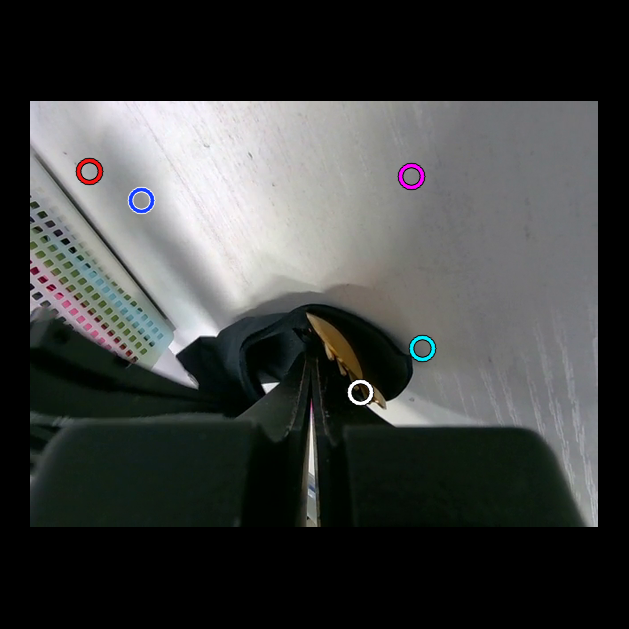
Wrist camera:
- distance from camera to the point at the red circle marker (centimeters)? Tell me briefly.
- About 24.9 centimeters.
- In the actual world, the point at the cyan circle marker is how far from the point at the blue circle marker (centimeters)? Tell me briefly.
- Best guess: 19.1 centimeters.
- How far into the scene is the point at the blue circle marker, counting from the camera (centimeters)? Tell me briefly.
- That's 20.9 centimeters.
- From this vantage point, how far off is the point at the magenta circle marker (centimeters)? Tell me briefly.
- Maybe 7.0 centimeters.
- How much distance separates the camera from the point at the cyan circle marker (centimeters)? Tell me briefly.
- Around 10.5 centimeters.
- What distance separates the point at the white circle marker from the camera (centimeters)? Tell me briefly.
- Depth: 11.7 centimeters.
